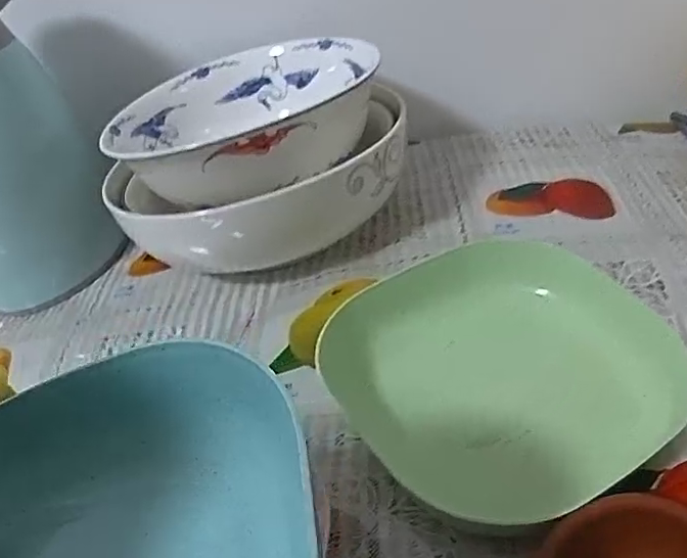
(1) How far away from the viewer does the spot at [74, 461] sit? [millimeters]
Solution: 162 mm.
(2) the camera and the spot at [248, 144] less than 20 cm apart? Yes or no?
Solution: No.
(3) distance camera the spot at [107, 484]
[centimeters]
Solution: 15.8 cm.
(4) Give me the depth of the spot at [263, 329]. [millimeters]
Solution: 329 mm.
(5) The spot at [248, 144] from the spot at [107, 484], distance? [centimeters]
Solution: 20.2 cm.
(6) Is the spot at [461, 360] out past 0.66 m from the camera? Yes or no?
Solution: No.
